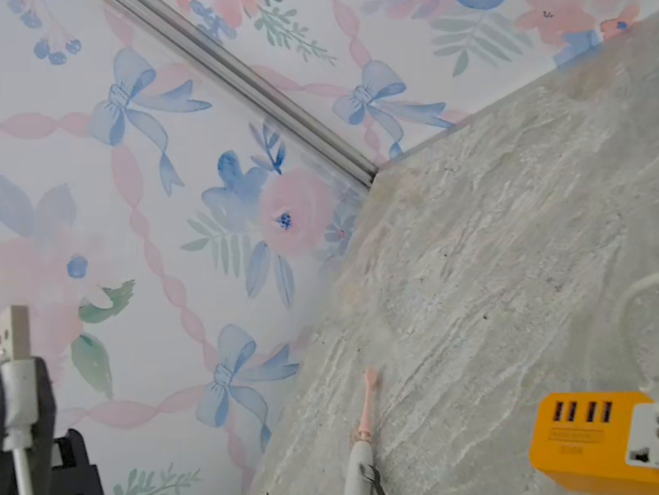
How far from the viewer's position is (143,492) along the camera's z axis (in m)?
0.705

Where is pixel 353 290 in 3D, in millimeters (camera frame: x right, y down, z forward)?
(27, 57, 764)

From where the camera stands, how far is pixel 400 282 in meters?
0.674

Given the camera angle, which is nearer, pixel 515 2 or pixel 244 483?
pixel 515 2

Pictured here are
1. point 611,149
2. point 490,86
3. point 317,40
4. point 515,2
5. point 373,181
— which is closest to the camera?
point 611,149

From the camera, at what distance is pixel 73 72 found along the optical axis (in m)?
0.765

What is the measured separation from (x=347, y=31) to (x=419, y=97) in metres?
0.127

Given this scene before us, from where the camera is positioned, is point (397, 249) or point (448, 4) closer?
point (448, 4)

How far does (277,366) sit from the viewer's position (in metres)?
0.844

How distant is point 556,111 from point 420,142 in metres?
0.262

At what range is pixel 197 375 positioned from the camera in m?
0.774

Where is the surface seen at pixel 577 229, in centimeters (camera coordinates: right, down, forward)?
(20.0, -1.1, 49.0)

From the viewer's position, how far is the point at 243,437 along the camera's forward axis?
79.4 cm

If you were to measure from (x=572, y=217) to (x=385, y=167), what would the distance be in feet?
1.491

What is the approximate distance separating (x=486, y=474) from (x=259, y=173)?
1.924ft

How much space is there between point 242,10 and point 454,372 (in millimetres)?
545

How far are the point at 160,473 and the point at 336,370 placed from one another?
0.284 metres

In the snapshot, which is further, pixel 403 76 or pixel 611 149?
pixel 403 76

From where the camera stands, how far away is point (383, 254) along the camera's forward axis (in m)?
0.745

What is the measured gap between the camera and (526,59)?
67.2 cm

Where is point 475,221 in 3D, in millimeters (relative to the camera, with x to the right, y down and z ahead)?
(150, -23, 614)

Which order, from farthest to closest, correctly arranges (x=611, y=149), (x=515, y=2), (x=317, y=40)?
(x=317, y=40)
(x=515, y=2)
(x=611, y=149)

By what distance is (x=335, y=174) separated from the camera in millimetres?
957
